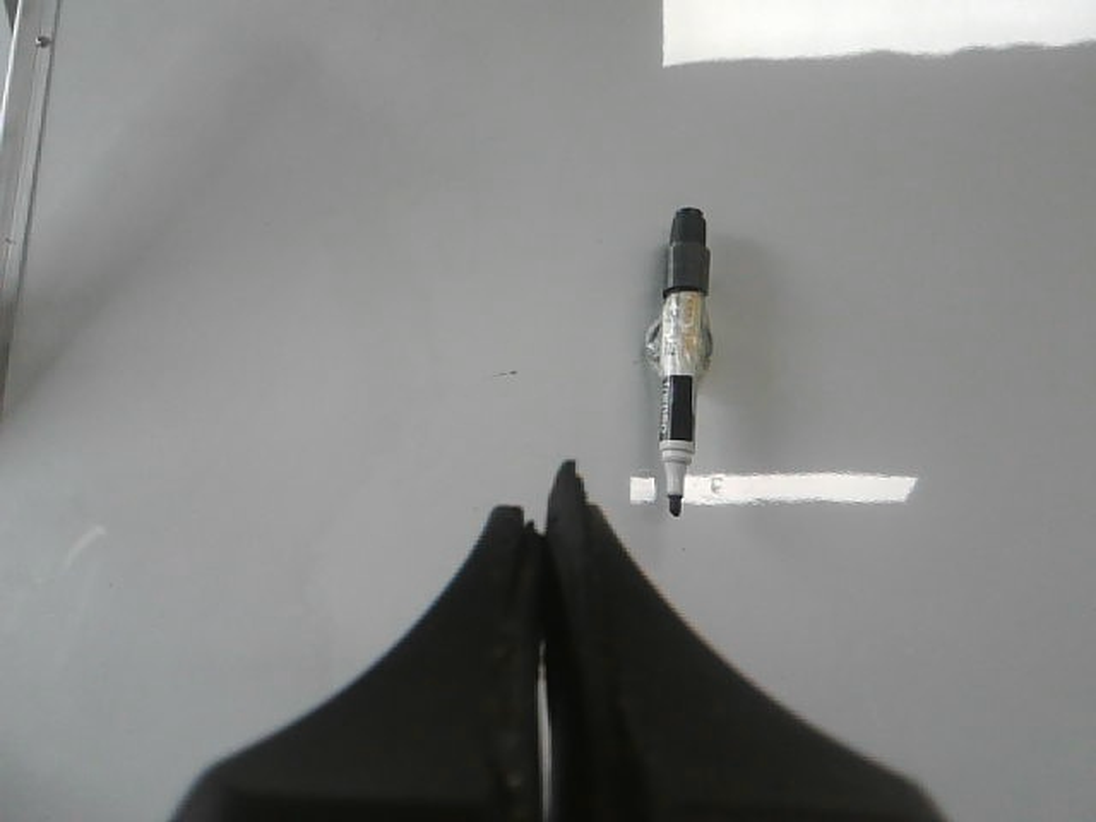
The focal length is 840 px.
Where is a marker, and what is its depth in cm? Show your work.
Position in the image: (682, 326)
Edge pixels: (685, 208), (685, 473)
Size in pixels = 473 − 208 = 265 px
Physical size ≈ 11.9 cm
Depth = focal length × physical size / size in pixels = 840 × 11.9 / 265 = 37.7 cm
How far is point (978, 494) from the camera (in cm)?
37.0
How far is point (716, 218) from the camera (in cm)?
40.1
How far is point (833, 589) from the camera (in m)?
0.362
